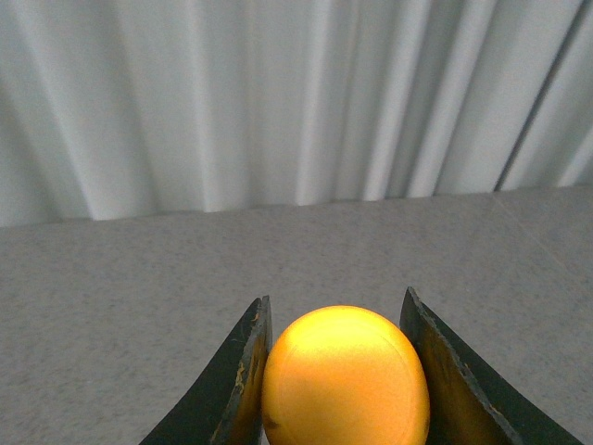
| z offset pixel (x=137, y=71) from pixel (x=356, y=397) | 37.0 cm. |
| distant one of pixel (x=31, y=279), pixel (x=359, y=413) | Pixel (x=31, y=279). |
| far object pixel (x=221, y=362) vs pixel (x=55, y=409) | Pixel (x=55, y=409). |
| estimated depth of pixel (x=569, y=428) | 33.4 cm. |
| pixel (x=221, y=362) to pixel (x=55, y=409) dist | 34.6 cm. |
| est. distance pixel (x=31, y=279) to pixel (x=137, y=71) | 28.1 cm. |
